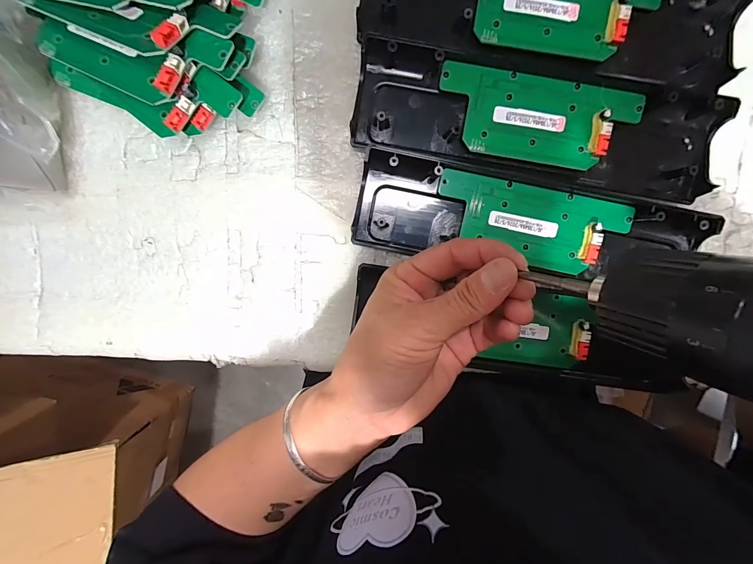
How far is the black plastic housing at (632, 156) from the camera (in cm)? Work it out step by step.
Edge pixels: (355, 97), (709, 156)
True span ≈ 24.5 cm
Span in the image = √((709 − 355)² + (156 − 97)²) = 359 px
Focal length ≈ 340 px
Depth = focal length × true span ÷ span in the image = 340 × 24.5 ÷ 359 = 23.2 cm
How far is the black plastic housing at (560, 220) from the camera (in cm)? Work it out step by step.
Edge pixels: (363, 163), (720, 232)
True span ≈ 26.0 cm
Span in the image = √((720 − 363)² + (232 − 163)²) = 364 px
Depth = focal length × true span ÷ span in the image = 340 × 26.0 ÷ 364 = 24.3 cm
